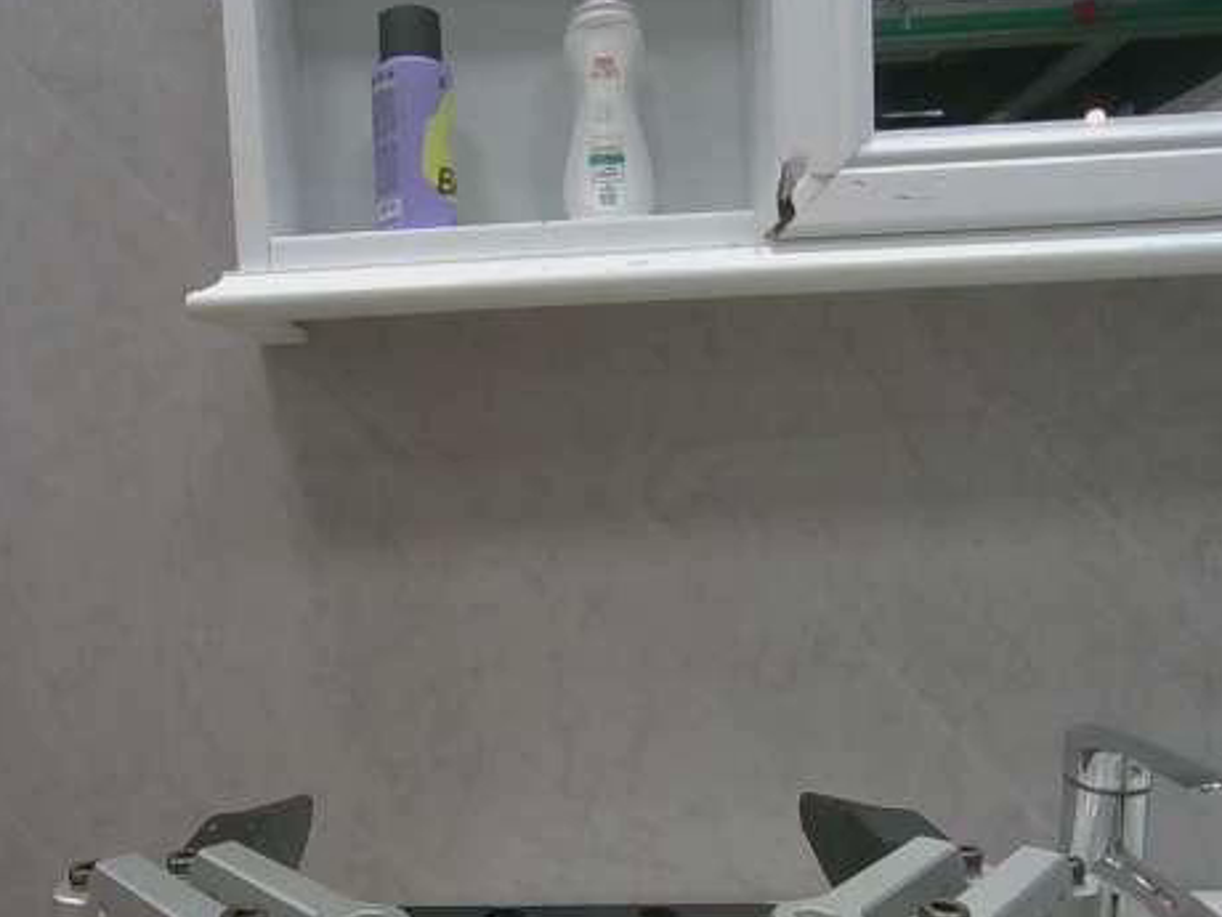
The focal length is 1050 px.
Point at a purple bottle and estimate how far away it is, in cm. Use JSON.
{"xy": [413, 81], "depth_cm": 55.3}
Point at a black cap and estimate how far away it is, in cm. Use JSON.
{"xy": [407, 27], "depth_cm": 55.4}
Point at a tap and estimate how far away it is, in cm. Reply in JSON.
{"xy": [1111, 772], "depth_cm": 54.4}
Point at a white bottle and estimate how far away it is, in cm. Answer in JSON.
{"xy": [609, 174], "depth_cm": 56.2}
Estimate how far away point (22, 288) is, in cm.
66.2
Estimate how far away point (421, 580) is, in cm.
65.8
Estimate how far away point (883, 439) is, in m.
0.622
